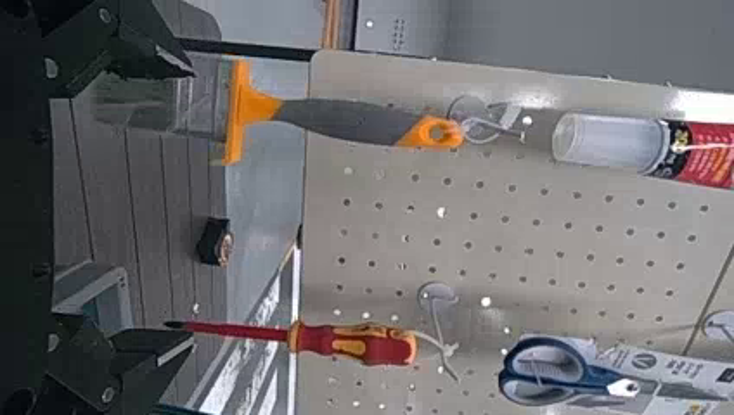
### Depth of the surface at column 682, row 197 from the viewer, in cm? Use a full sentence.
In this image, the depth of the surface at column 682, row 197 is roughly 32.8 centimetres.

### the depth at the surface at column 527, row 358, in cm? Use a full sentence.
The photo places the surface at column 527, row 358 at a depth of 29.2 centimetres.

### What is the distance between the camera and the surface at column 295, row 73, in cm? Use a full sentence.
As far as I can tell, the surface at column 295, row 73 is 146.2 centimetres from the camera.

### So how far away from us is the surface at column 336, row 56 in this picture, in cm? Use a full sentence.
The camera is separated from the surface at column 336, row 56 by 30.2 centimetres.

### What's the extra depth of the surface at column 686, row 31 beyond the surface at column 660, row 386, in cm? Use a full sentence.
Relative to the surface at column 660, row 386, the surface at column 686, row 31 is further back by 173.9 centimetres.

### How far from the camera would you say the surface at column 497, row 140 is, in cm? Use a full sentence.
Seen from the camera, the surface at column 497, row 140 lies at a depth of 31.8 centimetres.

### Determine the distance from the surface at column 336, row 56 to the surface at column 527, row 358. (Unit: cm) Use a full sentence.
A straight line from the surface at column 336, row 56 to the surface at column 527, row 358 would be 28.4 centimetres long.

